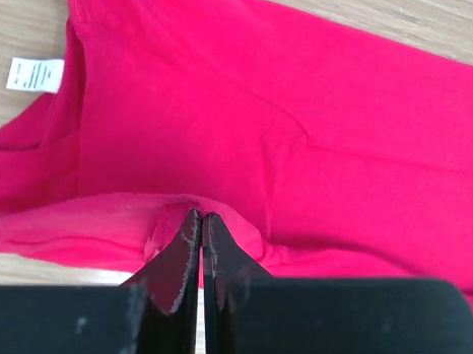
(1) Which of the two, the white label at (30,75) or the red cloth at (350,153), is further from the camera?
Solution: The red cloth.
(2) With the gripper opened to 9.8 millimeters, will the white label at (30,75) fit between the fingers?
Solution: No.
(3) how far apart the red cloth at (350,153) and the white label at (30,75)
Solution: ~28 centimeters.
